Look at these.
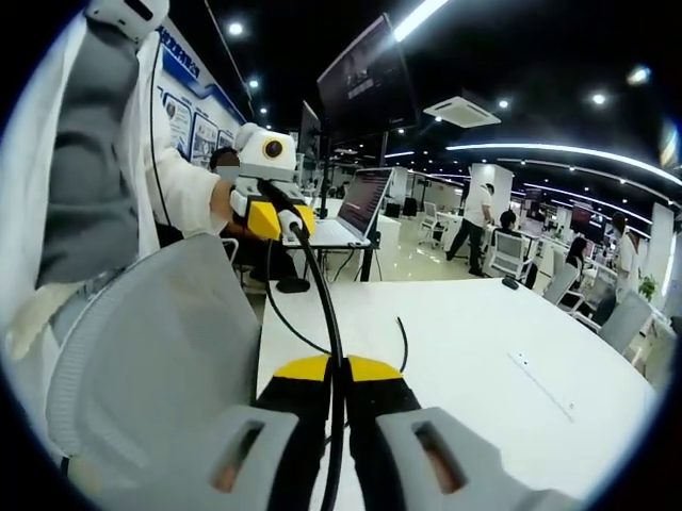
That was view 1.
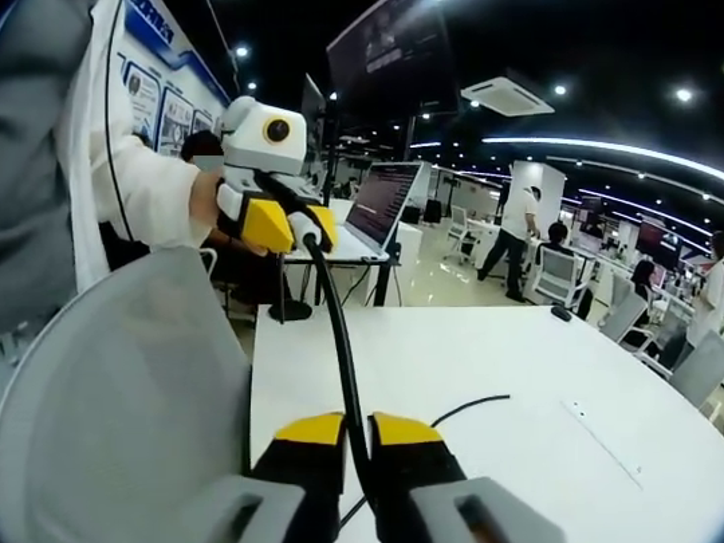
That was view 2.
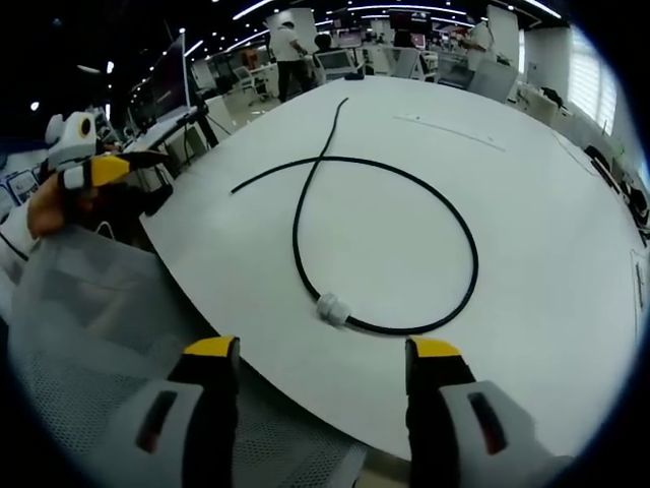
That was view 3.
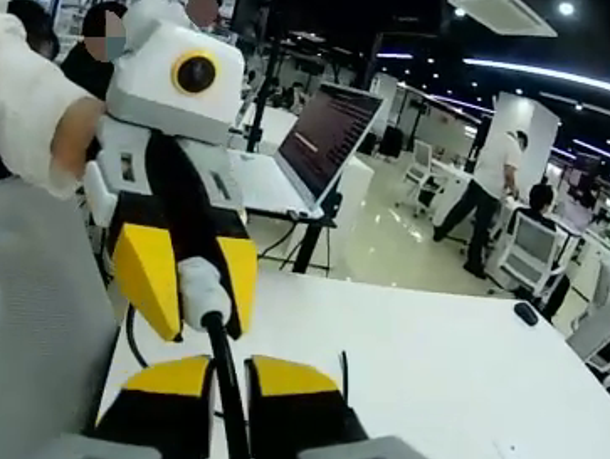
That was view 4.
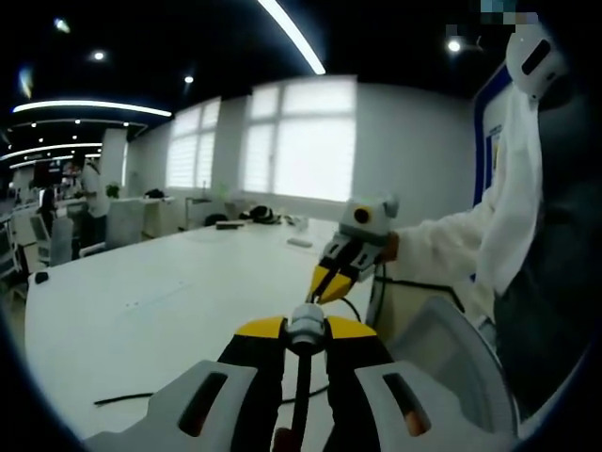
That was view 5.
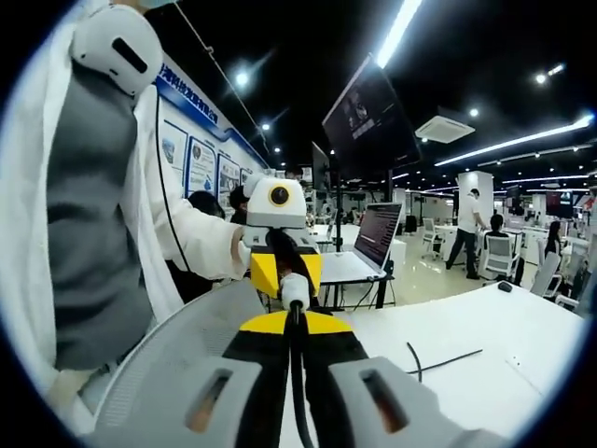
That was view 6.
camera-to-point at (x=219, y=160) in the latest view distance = 105 inches.
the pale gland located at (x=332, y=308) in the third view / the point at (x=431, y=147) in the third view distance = 14 inches.
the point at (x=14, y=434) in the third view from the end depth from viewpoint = 8 inches.
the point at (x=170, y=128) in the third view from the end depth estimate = 8 inches.
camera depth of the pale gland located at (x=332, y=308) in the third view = 8 inches.
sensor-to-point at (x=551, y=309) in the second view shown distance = 37 inches.
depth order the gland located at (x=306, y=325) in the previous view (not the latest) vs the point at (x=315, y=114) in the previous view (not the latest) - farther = The point at (x=315, y=114) in the previous view (not the latest).
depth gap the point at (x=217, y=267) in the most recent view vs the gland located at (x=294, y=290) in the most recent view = 8 inches.
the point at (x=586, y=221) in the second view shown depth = 111 inches.
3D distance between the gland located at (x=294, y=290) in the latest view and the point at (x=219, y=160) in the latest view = 117 inches.
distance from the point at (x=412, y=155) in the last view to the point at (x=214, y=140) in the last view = 107 inches.
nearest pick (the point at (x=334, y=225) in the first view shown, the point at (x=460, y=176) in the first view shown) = The point at (x=334, y=225) in the first view shown.
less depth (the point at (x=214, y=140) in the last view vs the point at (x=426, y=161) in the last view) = The point at (x=214, y=140) in the last view.
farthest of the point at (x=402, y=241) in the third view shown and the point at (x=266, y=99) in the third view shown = The point at (x=266, y=99) in the third view shown.
